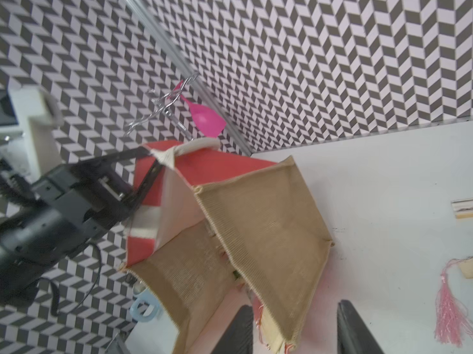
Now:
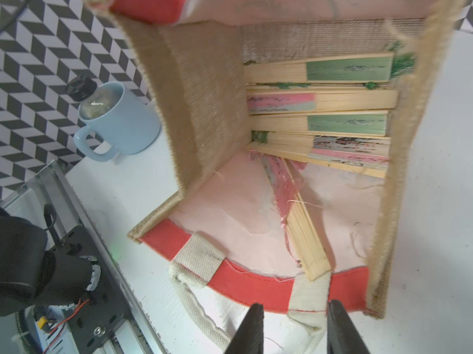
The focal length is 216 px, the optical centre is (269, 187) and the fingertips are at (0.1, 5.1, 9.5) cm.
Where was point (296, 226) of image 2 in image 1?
[265, 323]
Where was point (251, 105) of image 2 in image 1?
[225, 257]
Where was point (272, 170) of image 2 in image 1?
[251, 292]
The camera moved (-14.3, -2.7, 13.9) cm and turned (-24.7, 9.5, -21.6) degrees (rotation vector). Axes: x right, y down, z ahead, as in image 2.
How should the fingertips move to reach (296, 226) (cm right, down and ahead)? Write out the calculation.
Match in image 1: (265, 323)
Lens distortion: small
Corrected for the turn = (265, 323) rotated by (24.7, -9.5, 21.6) degrees = (204, 204)
Parallax in x = 204 - 296 = -92 px
Pixels from centre = 204 - 269 = -65 px
Depth = (focal length * move right - pixels from centre * move ahead) / parallax = (216 * (-14.3) - (-65) * 13.9) / (-92) = (-3088.8 - (-903.5)) / (-92) = -2185.3 / (-92) = 23.8 cm
Right of the camera ≈ 2.9 cm
Down from the camera ≈ 4.0 cm
Offset = (right, down, depth) - fingertips = (2.9, 4.0, 23.8) - (0.1, 5.1, 9.5) = (2.8, -1.1, 14.3) cm
Between the fingers? no
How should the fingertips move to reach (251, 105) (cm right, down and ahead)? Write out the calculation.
Match in image 1: (225, 257)
Lens distortion: small
Corrected for the turn = (225, 257) rotated by (24.7, -9.5, 21.6) degrees = (182, 136)
Parallax in x = 182 - 251 = -69 px
Pixels from centre = 182 - 269 = -87 px
Depth = (focal length * move right - pixels from centre * move ahead) / parallax = (216 * (-14.3) - (-87) * 13.9) / (-69) = (-3088.8 - (-1209.3)) / (-69) = -1879.5 / (-69) = 27.2 cm
Right of the camera ≈ -2.3 cm
Down from the camera ≈ -9.7 cm
Offset = (right, down, depth) - fingertips = (-2.3, -9.7, 27.2) - (0.1, 5.1, 9.5) = (-2.4, -14.8, 17.7) cm
Between the fingers? no
